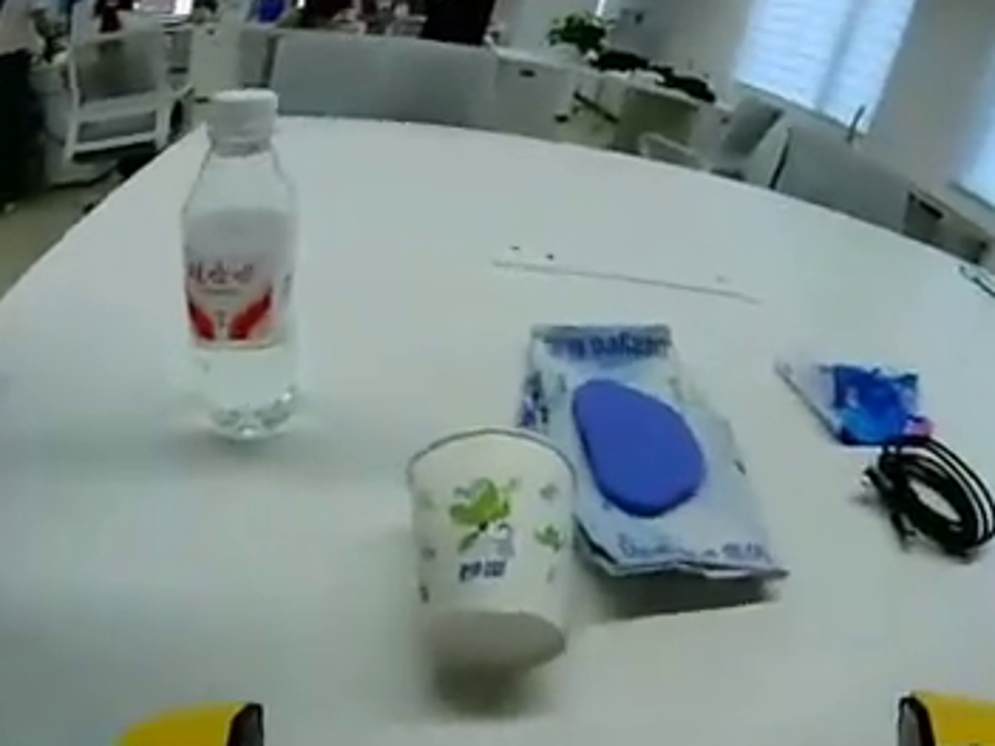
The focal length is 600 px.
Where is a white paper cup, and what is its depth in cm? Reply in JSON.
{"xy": [491, 492], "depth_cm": 22.3}
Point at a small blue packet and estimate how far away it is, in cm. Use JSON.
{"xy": [687, 514], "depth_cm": 32.4}
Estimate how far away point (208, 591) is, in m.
0.216
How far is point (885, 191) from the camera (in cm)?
152.3
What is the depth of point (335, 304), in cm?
40.9
